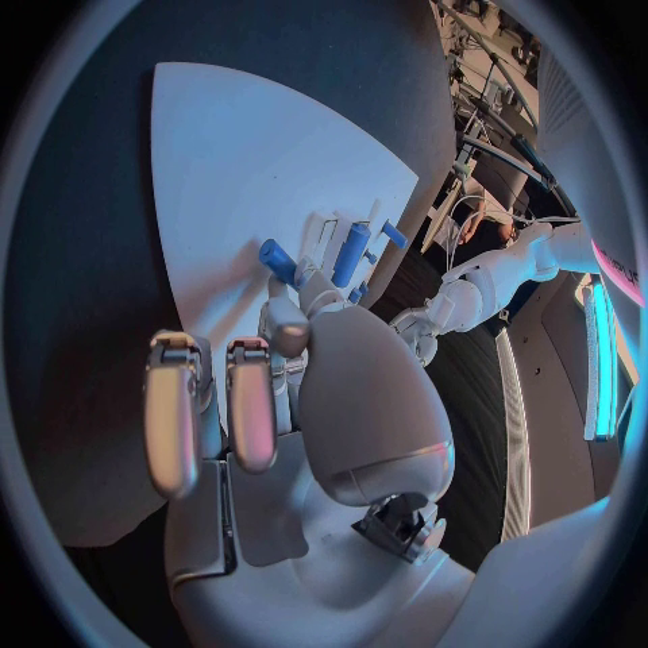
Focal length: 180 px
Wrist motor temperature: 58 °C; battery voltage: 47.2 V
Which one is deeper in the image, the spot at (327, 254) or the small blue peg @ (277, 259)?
the spot at (327, 254)
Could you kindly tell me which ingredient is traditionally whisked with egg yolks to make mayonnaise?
Oil
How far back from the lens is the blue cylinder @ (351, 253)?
17.5 cm
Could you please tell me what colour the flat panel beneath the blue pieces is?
White or pale bluish-grey
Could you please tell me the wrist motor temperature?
58 °C
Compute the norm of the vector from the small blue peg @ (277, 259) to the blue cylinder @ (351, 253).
8.9 cm
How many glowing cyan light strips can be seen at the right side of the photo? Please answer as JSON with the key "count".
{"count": 1}
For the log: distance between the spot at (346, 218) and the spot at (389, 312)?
134.4 cm
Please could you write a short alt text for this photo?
Robot hand reaching towards blue pieces
